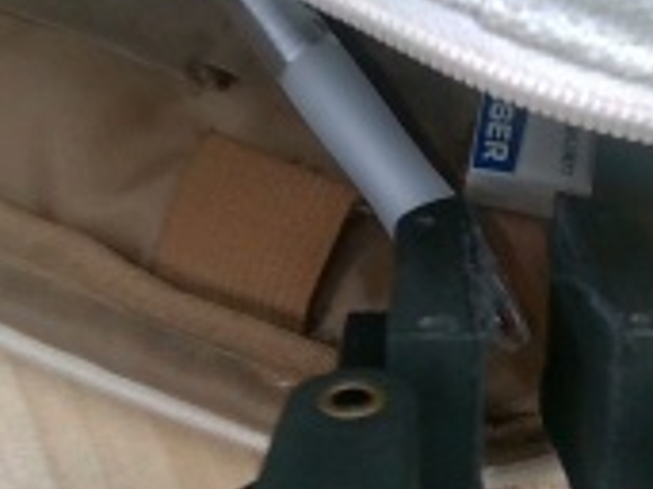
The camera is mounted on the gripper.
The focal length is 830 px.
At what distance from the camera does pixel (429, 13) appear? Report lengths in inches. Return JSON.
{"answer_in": 2.4}

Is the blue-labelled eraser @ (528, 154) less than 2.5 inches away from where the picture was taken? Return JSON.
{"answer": false}

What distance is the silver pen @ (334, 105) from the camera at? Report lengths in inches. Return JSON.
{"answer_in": 4.4}

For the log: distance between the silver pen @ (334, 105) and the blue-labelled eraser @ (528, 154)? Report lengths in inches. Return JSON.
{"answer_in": 1.1}

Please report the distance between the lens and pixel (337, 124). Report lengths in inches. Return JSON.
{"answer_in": 4.5}

